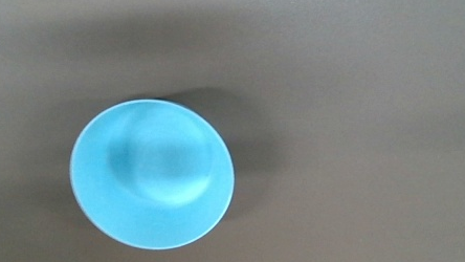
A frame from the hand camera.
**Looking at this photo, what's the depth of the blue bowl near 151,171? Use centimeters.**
From the viewpoint of this photo, the blue bowl near 151,171 is 34 centimeters away.

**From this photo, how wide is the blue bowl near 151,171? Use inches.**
The real width of the blue bowl near 151,171 is roughly 5 inches.

